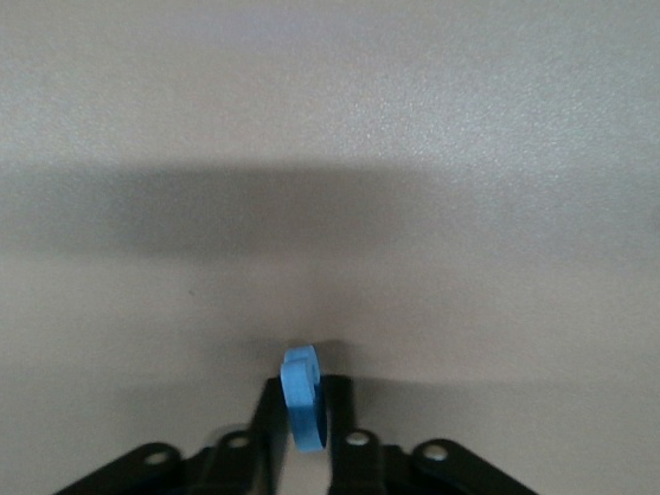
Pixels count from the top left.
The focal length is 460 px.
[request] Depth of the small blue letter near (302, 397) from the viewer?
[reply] Looks like 5.4 in.
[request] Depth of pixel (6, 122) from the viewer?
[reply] Looks like 5.9 in.
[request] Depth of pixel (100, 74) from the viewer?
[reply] Looks like 5.7 in.
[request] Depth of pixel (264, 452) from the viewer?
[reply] Looks like 4.9 in.
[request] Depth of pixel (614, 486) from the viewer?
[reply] Looks like 6.2 in.
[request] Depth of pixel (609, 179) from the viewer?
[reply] Looks like 5.5 in.
